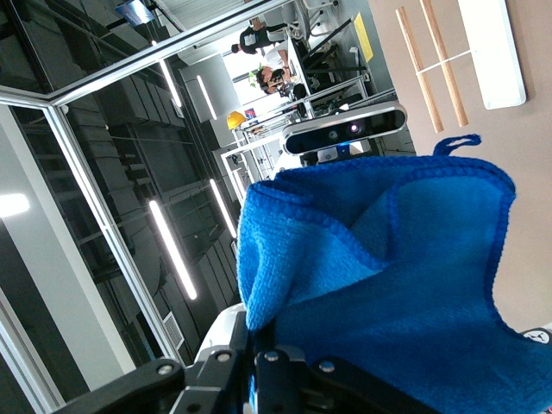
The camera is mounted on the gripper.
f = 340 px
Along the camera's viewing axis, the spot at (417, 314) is 16 centimeters out.
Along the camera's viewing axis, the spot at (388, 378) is 15 centimeters out.
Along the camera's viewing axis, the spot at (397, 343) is 16 centimeters out.
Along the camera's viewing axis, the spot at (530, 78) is 55 centimeters out.
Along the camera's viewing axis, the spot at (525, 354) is 15 centimeters out.
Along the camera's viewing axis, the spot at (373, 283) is 16 centimeters out.
